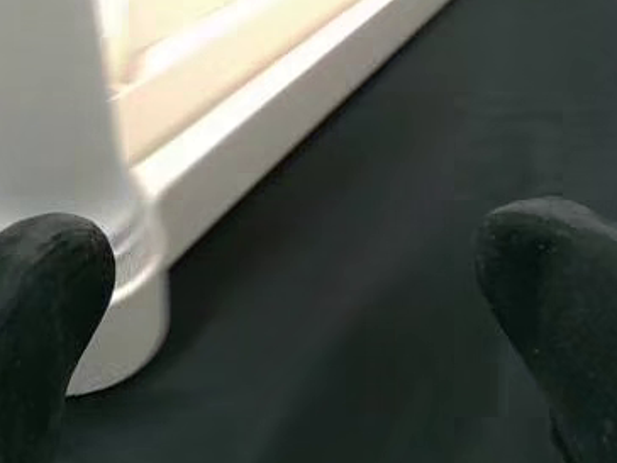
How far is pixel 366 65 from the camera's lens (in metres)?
0.316

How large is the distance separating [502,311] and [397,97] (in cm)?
23.9

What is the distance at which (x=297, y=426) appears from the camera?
0.178 metres

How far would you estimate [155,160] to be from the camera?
209 millimetres

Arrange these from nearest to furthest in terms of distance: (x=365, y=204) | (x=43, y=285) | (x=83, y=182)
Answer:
(x=43, y=285) → (x=83, y=182) → (x=365, y=204)

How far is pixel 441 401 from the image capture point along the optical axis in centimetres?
18.8

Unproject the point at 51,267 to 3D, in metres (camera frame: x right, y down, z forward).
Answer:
(-0.030, 0.004, 0.079)

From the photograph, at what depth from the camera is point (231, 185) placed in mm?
233

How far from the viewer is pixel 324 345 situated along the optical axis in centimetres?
19.8

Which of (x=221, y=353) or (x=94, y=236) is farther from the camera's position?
(x=221, y=353)

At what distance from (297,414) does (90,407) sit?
53 millimetres

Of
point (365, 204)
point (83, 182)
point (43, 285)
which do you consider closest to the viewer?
point (43, 285)

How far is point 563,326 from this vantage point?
0.086m

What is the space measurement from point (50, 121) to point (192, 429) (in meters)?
0.083

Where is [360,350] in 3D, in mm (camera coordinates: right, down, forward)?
(14, 33, 199)

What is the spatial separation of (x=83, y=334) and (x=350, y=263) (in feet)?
0.465

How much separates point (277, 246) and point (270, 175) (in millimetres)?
41

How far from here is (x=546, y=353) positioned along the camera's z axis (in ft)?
0.295

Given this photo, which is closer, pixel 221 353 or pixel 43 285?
pixel 43 285

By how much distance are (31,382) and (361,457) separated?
0.116 metres

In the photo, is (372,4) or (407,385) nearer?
(407,385)

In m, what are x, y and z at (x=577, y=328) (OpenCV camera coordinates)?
(0.030, 0.011, 0.083)

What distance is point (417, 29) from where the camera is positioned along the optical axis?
0.403m
